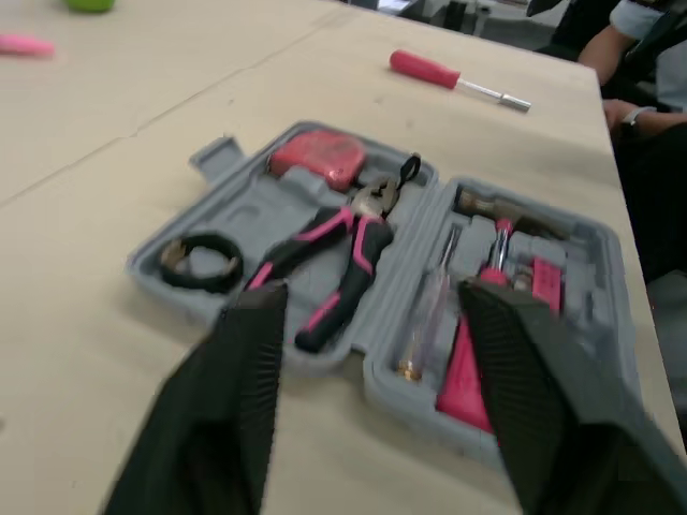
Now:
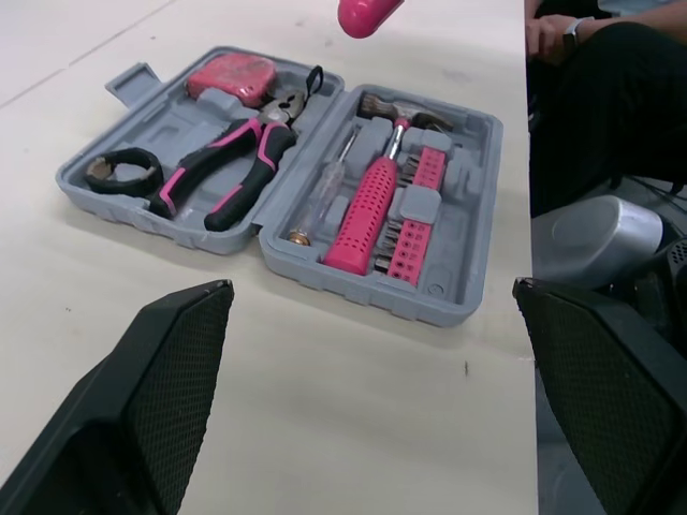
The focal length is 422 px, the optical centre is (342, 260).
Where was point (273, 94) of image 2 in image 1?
[359, 178]
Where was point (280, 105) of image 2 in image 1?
[372, 194]
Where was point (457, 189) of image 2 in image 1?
[580, 314]
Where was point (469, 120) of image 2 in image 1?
[578, 228]
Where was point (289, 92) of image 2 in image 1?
[380, 179]
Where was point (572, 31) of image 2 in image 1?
[631, 120]
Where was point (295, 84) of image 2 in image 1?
[383, 168]
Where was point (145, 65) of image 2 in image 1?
[231, 139]
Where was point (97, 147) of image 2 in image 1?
[173, 228]
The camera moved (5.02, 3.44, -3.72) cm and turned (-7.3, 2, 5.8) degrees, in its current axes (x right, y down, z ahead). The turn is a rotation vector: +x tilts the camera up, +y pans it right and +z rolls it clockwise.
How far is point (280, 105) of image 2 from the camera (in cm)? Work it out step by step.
In image 1: (372, 194)
Lens distortion: small
Corrected for the turn = (372, 194) rotated by (7.3, -2, -5.8) degrees = (348, 136)
Shift in x = 348 - 280 = 68 px
Pixels from centre = 348 - 342 = 6 px
Depth = (focal length * move right - pixels from centre * move ahead) / shift = (422 * 5.02 - 6 * (-3.72)) / 68 = (2118.44 - (-22.32)) / 68 = 2140.76 / 68 = 31.5 cm
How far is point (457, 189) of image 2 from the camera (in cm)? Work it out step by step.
In image 1: (580, 314)
Lens distortion: small
Corrected for the turn = (580, 314) rotated by (7.3, -2, -5.8) degrees = (561, 237)
Shift in x = 561 - 457 = 104 px
Pixels from centre = 561 - 342 = 219 px
Depth = (focal length * move right - pixels from centre * move ahead) / shift = (422 * 5.02 - 219 * (-3.72)) / 104 = (2118.44 - (-814.68)) / 104 = 2933.12 / 104 = 28.2 cm
